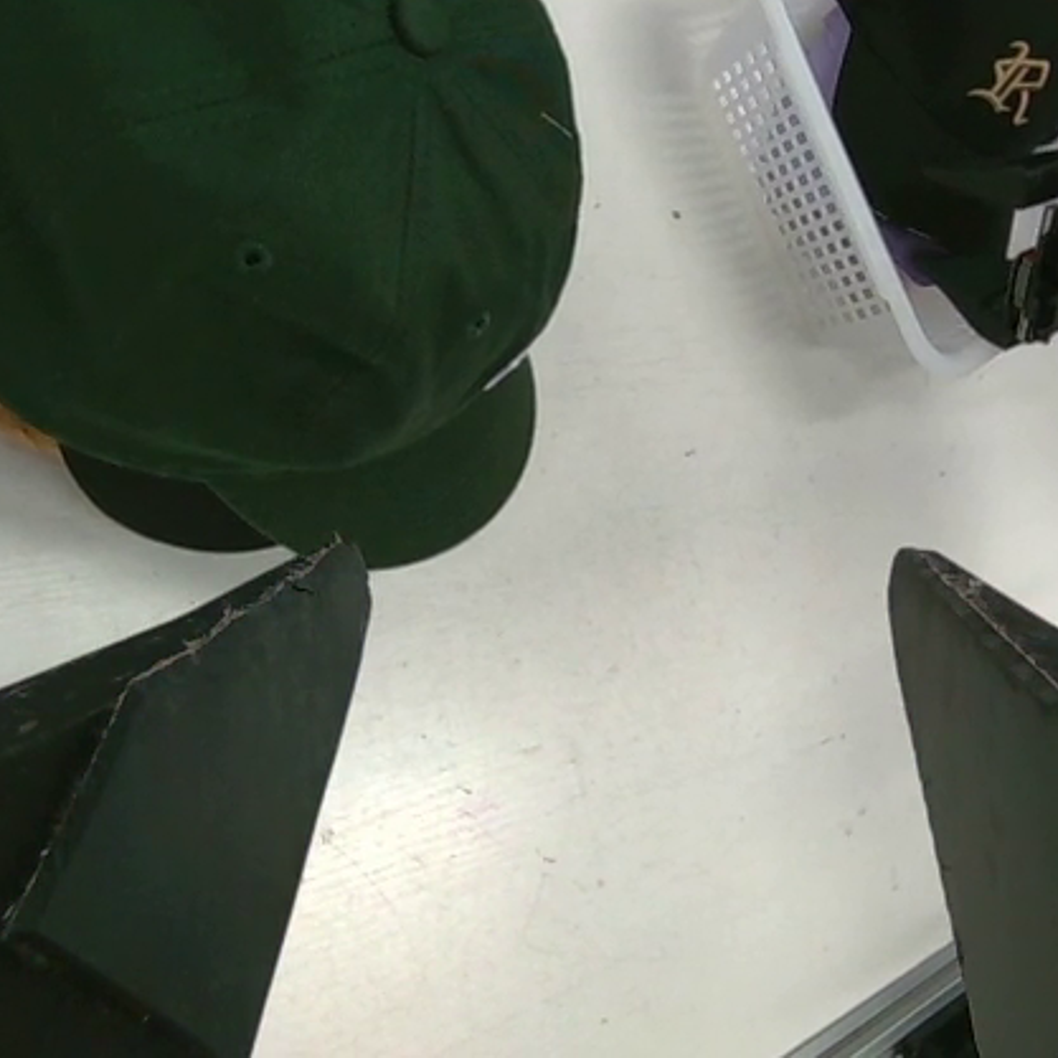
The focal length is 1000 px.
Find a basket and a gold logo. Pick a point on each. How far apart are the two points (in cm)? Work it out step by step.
Basket: pixel (762, 79), depth ~ 55.9 cm
Gold logo: pixel (1021, 74), depth ~ 59.2 cm
Difference in the image plane ~ 15.9 cm
Depth difference = 59.2 - 55.9 = 3.3 cm
Distance = sqrt(difference in the image plane**2 + depth difference**2) = sqrt(15.9**2 + 3.3**2) = 16.2 cm
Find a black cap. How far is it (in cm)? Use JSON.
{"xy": [988, 19], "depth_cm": 58.0}
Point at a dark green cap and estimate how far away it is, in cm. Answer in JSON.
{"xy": [227, 138], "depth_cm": 20.7}
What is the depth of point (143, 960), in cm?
8.7
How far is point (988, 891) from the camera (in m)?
0.107
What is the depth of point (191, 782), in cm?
9.5
